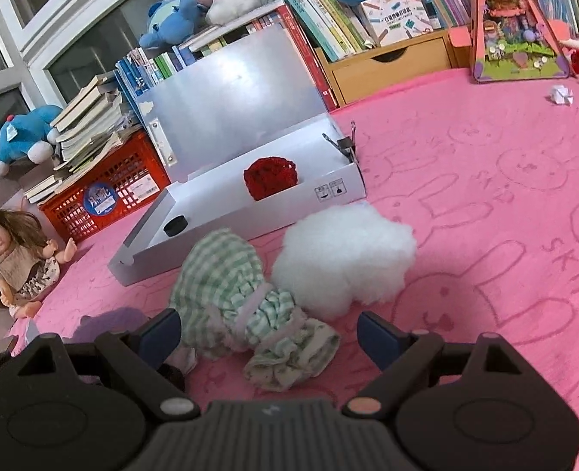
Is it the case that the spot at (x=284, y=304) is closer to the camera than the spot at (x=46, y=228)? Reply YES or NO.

YES

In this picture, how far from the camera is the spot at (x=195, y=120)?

556 mm

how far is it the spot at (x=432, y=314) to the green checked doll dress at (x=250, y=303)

104 mm

